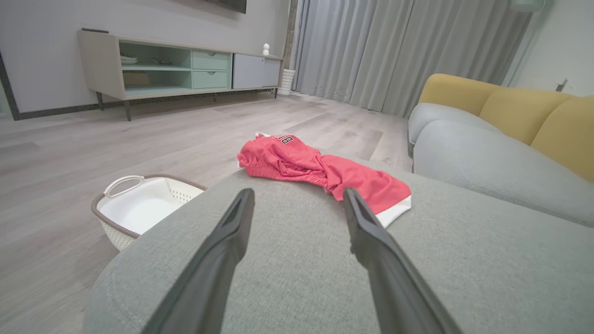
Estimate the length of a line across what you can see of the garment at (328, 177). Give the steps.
Actual span ≈ 28.0 cm
Edge pixels: (244, 145), (410, 208)
Apparent span = sqrt((410 - 244)^2 + (208 - 145)^2) = 178 px
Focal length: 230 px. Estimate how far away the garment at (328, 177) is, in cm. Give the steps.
Depth = focal length * actual span / apparent span = 230 * 28.0 / 178 = 36.2 cm
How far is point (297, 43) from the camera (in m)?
3.661
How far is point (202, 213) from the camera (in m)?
0.285
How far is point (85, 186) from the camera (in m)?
0.837
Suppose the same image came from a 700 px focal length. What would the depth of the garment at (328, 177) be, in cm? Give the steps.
Depth = focal length * actual span / apparent span = 700 * 28.0 / 178 = 110.1 cm
